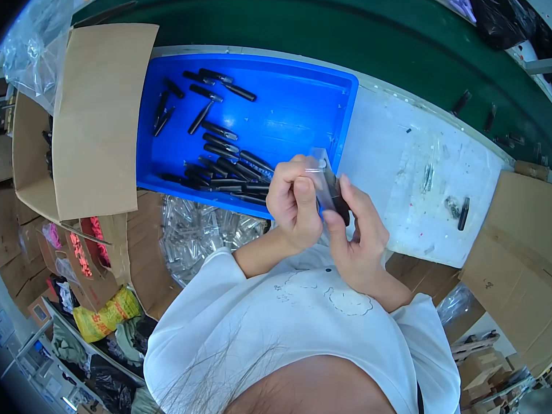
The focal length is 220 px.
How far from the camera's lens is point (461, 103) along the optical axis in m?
0.420

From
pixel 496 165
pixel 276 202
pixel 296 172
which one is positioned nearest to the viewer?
pixel 296 172

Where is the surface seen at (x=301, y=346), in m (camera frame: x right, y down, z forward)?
(0.022, 0.138, 0.189)

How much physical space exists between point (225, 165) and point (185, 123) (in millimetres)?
169

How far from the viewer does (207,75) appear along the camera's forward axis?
0.493m

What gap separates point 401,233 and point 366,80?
1.409ft

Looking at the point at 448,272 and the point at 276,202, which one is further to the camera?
the point at 448,272

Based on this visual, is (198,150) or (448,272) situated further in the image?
(448,272)

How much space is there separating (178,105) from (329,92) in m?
0.408

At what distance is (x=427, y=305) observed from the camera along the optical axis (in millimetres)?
266

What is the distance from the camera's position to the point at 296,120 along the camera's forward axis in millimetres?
515

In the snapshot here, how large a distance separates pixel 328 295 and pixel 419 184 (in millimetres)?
445

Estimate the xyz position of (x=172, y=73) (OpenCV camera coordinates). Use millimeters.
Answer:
(-303, -375, 500)

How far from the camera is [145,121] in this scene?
56.7 centimetres

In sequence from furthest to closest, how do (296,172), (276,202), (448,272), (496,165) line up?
(448,272)
(496,165)
(276,202)
(296,172)

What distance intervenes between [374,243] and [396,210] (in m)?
0.425

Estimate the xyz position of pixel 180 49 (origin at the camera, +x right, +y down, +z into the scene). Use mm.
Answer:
(-302, -471, 503)

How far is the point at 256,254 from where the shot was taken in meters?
0.312

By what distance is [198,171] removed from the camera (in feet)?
1.898

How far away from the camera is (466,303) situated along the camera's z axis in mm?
854

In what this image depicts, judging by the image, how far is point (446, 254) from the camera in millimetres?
556

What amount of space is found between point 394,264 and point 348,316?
4.124 ft

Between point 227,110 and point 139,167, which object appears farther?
point 139,167
